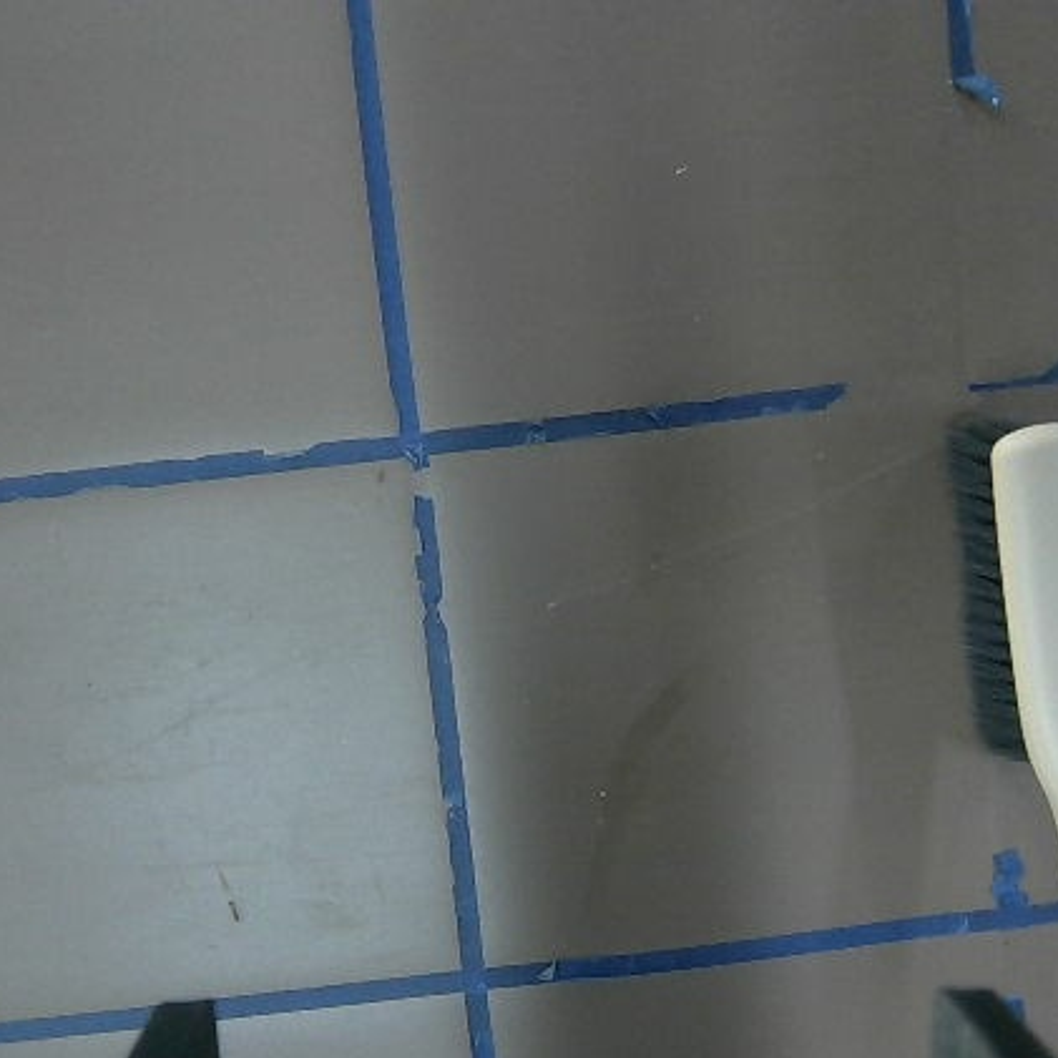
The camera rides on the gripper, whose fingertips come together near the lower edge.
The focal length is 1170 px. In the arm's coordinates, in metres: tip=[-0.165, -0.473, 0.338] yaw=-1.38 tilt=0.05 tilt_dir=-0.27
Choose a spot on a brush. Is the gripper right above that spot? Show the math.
Brush: at (1026, 478)
Spot straight below the gripper: (495, 683)
Gap right in the image ≈ 0.201 m
Gap up in the image ≈ 0.082 m
Image right, in the arm's axes = (cos(yaw), sin(yaw)) = (cos(-1.38), sin(-1.38)) = (0.190, -0.982)
Image up, in the arm's axes = (-sin(yaw), cos(yaw)) = (0.982, 0.190)
Move = gap right × image right + gap up × image up = 0.201 × (0.190, -0.982) + 0.082 × (0.982, 0.190) = (0.119, -0.182) m
Target = tip + move = (-0.165, -0.473) + (0.119, -0.182) = (-0.046, -0.655) m
Length of the move = √(0.119² + (-0.182)²) = 0.217 m
Lined up (within 0.02 m)? 0.217 ≥ 0.02, so no
